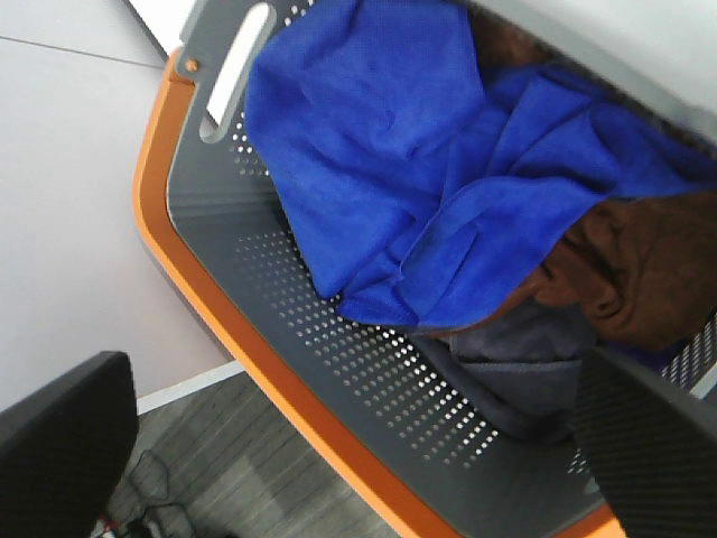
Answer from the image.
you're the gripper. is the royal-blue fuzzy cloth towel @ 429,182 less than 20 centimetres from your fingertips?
no
